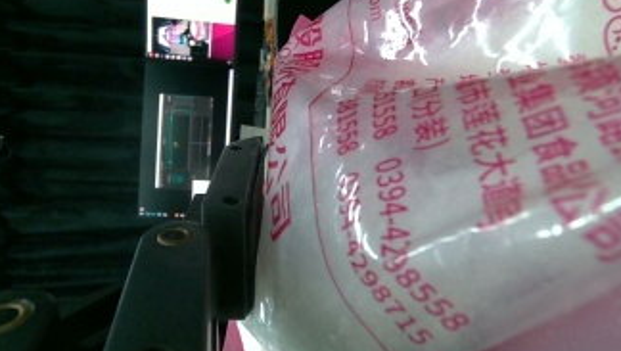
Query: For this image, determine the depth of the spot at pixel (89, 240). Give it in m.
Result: About 2.024 meters.
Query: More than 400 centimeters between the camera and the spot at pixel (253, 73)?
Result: No.
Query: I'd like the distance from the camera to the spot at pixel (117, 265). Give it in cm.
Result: About 205.1 centimeters.
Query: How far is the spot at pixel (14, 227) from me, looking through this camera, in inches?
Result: About 78.0 inches.
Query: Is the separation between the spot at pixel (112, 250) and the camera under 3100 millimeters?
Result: Yes.
